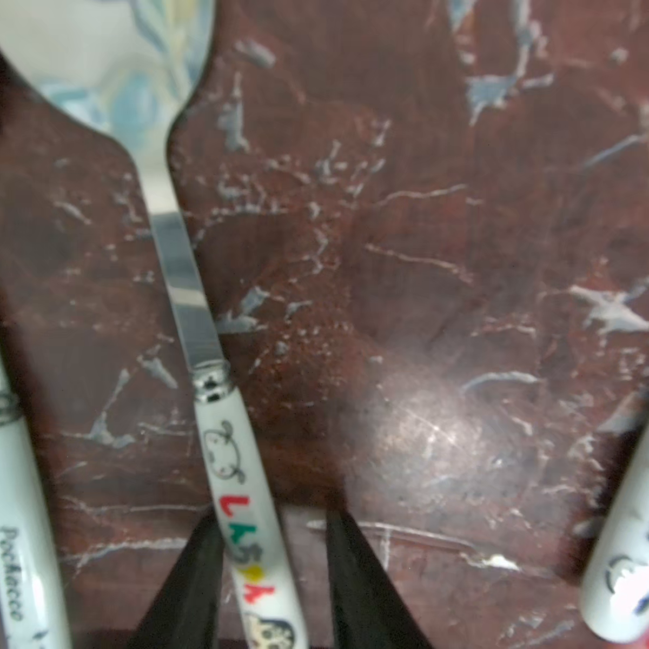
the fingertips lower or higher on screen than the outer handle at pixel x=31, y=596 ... higher
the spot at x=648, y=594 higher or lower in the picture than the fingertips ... lower
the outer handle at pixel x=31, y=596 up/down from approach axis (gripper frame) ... down by 0.8 centimetres
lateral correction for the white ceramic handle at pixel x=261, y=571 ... left by 0.3 centimetres
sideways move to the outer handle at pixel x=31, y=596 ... left by 5.9 centimetres
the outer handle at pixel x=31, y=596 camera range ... 8.9 centimetres
